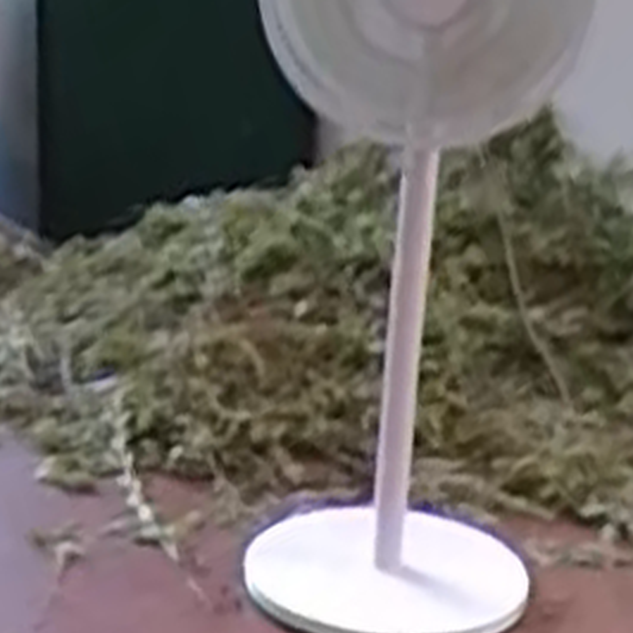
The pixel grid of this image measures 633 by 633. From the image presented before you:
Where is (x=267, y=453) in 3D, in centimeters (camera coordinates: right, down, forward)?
(-7.0, 19.8, 215.7)

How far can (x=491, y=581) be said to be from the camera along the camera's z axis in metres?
1.879

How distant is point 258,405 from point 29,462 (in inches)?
14.07

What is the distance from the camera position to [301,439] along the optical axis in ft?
7.147

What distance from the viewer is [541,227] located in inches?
105.38

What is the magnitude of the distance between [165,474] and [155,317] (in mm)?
401

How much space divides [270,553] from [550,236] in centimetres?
99.5

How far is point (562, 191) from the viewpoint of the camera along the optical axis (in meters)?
2.705

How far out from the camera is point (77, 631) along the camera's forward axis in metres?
1.710

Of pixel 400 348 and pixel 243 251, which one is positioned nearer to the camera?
pixel 400 348

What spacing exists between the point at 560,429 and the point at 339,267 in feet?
1.433

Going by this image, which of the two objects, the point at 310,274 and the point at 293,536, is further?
the point at 310,274

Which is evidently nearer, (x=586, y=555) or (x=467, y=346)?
(x=586, y=555)

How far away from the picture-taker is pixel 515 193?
270.5 centimetres

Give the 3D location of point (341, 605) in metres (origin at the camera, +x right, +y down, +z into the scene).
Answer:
(0.031, 0.353, 1.816)

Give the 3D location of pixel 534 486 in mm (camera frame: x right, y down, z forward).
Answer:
(310, 245, 2166)

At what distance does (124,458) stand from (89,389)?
0.228 m

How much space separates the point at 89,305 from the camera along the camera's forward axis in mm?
2495

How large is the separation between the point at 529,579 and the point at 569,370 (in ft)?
2.154

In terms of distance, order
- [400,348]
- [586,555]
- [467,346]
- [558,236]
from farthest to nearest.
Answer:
[558,236], [467,346], [586,555], [400,348]

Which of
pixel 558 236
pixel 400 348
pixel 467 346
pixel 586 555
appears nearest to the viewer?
pixel 400 348

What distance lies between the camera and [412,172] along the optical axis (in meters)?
1.689

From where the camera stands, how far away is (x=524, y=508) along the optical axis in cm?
213.3
